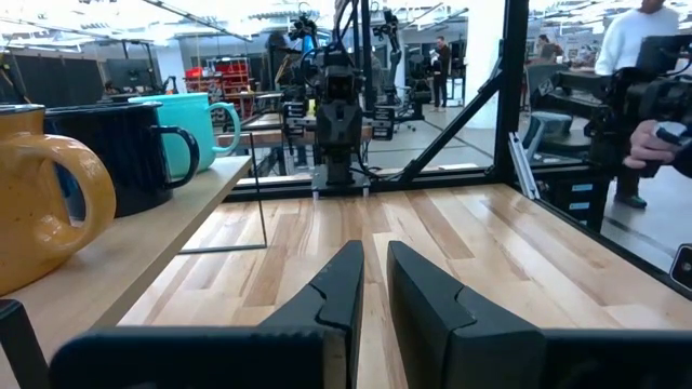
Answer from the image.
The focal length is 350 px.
Question: distance camera the teal mug at column 186, row 108
Reply in plain English.
Answer: I'd estimate 0.397 m.

Question: Please give the horizontal and the vertical move that line up the jaws with the handle at column 164, row 129. Reply in plain English.
Answer: 0.176 m to the left and 0.006 m up in the gripper's frame.

Question: to point at the teal mug at column 186, row 108 how must the gripper move in left right and up down
Reply in plain English.
Answer: Correction is 0.196 m to the left and 0.015 m up.

Question: In which lateral direction, left or right, does the amber mug at column 41, row 239 sit relative to the gripper? Reply in plain English.
Answer: My answer: left.

